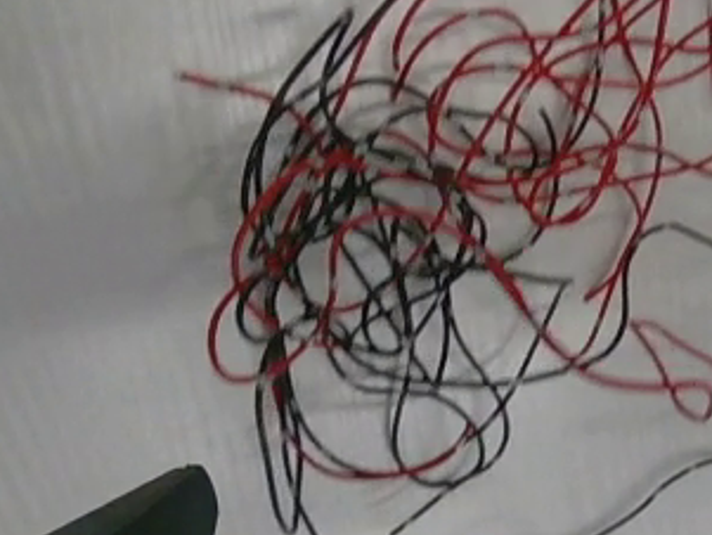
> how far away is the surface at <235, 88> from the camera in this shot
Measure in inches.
Approx. 8.3 inches.
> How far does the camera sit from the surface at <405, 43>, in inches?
Approx. 8.5 inches.
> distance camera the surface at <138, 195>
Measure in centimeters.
Approx. 20.9 centimeters.
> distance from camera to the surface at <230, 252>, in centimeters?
Approx. 21.6 centimeters.
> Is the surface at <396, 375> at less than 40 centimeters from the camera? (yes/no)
Yes.
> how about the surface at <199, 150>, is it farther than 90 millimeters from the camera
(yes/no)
Yes.
